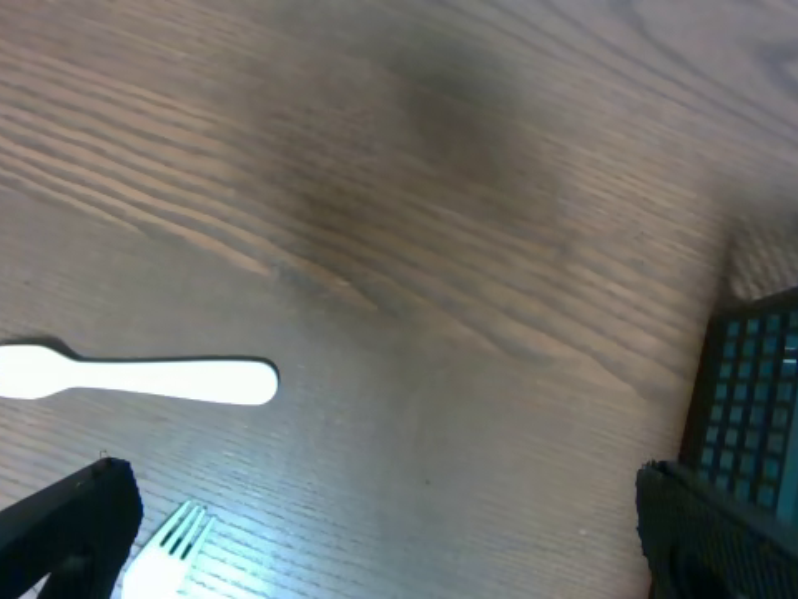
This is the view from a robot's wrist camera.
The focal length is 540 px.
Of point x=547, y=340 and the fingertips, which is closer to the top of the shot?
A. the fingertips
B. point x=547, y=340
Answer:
B
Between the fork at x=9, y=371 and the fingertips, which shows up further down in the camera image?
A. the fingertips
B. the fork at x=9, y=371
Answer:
A
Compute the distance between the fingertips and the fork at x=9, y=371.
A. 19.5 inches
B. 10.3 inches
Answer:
B
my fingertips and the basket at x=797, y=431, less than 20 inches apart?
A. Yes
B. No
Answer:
A
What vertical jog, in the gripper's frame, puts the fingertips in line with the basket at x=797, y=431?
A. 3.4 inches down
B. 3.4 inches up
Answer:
A
